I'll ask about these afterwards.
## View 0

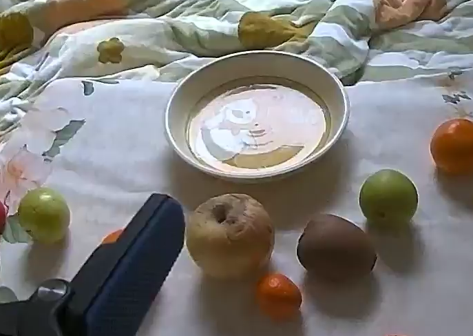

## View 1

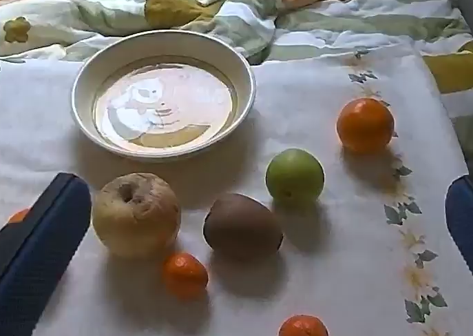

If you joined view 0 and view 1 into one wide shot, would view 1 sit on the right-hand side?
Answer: yes
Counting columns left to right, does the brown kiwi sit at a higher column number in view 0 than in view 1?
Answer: yes
